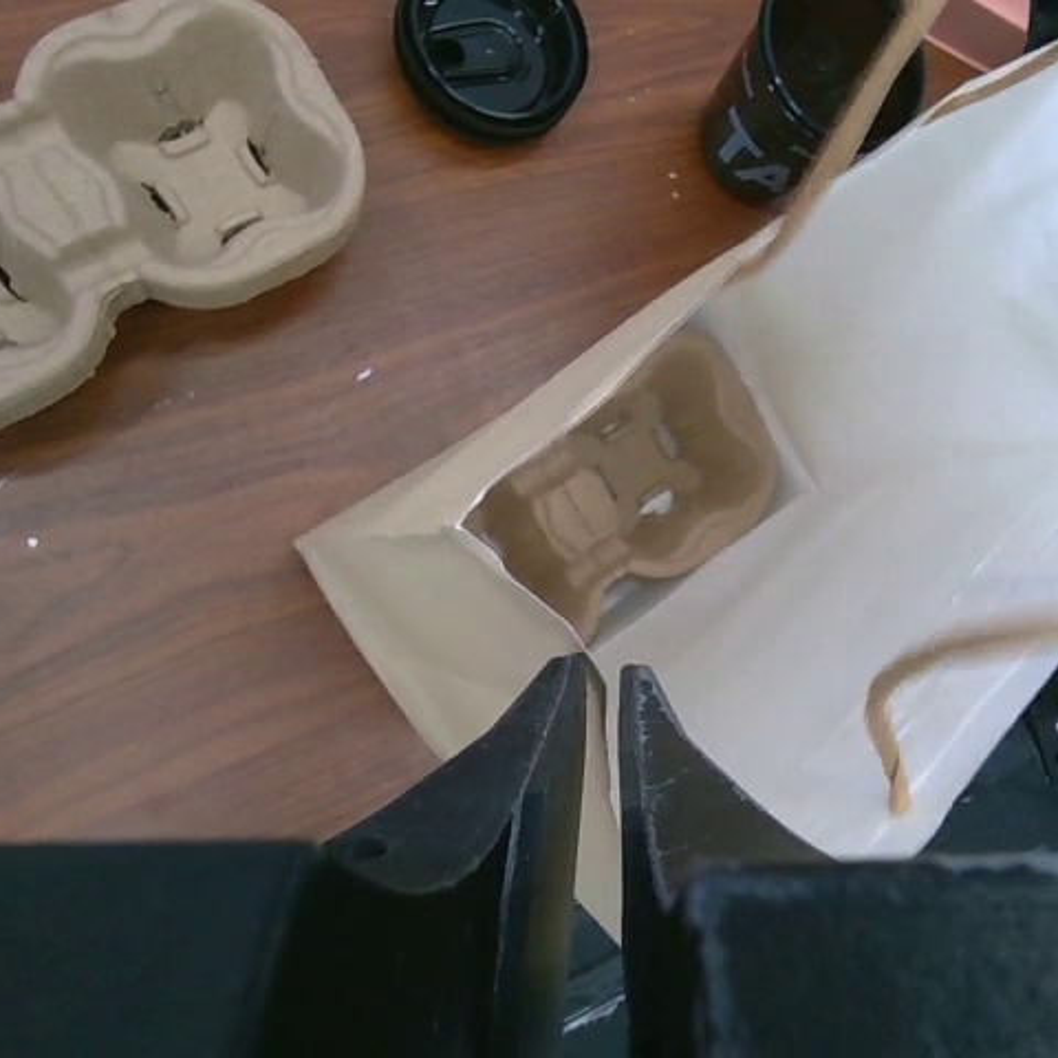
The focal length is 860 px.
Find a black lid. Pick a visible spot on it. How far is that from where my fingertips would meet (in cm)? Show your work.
Where the fingertips would meet: at (601, 678), depth ≈ 14.8 cm
Black lid: at (494, 67), depth ≈ 40.8 cm
Forward = object depth - fingertip depth = 40.8 - 14.8 = 26.0 cm
Right of the fingertips ≈ -6.6 cm
Down from the fingertips ≈ -24.9 cm
Total distance = sqrt(forward^2 + right^2 + down^2) = sqrt(26.0^2 + (-6.6)^2 + (-24.9)^2) = 36.6 cm
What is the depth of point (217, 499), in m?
0.372
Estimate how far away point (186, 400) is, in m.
0.369
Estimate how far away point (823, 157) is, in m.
0.401
